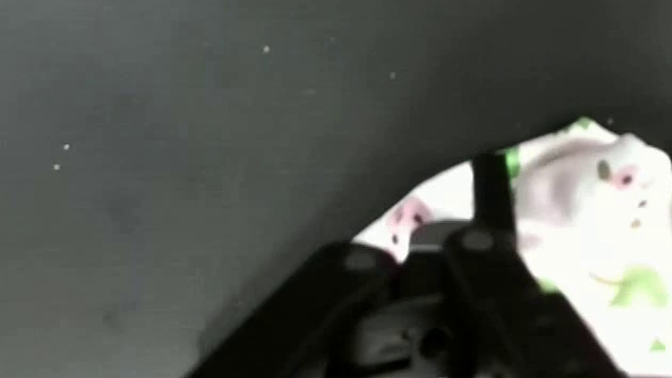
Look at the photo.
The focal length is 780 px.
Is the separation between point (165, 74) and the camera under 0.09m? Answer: no
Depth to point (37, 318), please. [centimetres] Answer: About 24.3cm from the camera.
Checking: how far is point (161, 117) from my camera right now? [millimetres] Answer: About 197mm from the camera.
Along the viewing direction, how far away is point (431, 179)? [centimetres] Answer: Approximately 19.3cm.
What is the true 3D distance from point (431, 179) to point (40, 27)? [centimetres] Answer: 9.6cm or so.
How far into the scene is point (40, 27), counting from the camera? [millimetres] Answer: Depth: 187mm.
